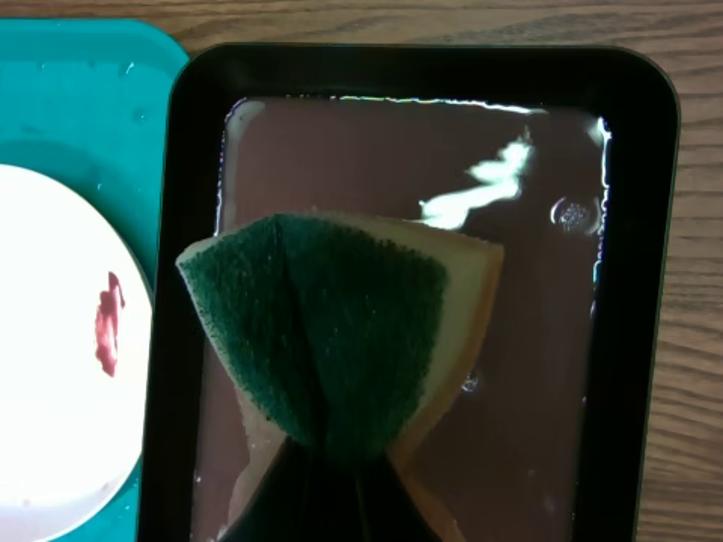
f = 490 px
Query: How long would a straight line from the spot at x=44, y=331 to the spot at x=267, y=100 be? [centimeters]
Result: around 16.2 cm
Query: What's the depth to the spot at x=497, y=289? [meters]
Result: around 0.215 m
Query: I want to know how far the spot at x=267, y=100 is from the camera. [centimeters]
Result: around 22.5 cm
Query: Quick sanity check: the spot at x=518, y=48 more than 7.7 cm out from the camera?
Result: yes
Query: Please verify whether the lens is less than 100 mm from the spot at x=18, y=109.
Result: no
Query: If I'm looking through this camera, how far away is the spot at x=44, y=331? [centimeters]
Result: around 23.8 cm
